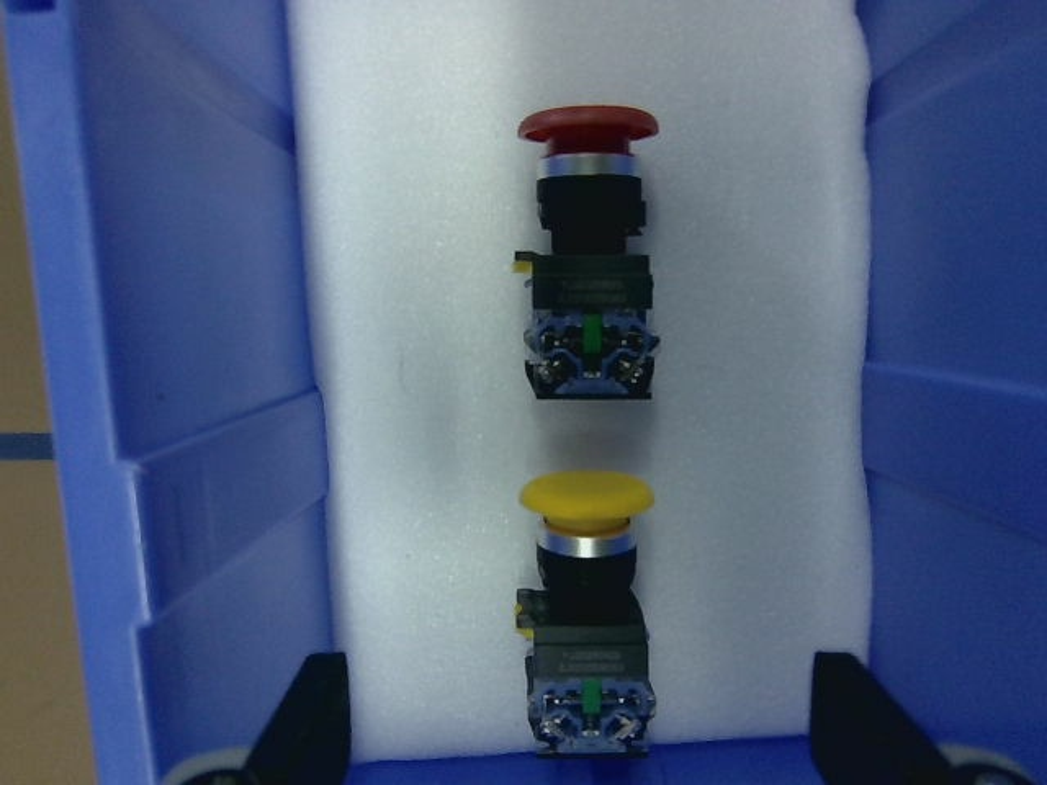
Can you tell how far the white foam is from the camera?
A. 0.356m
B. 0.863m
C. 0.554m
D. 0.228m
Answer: D
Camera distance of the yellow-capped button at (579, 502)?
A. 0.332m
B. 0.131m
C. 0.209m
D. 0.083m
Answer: C
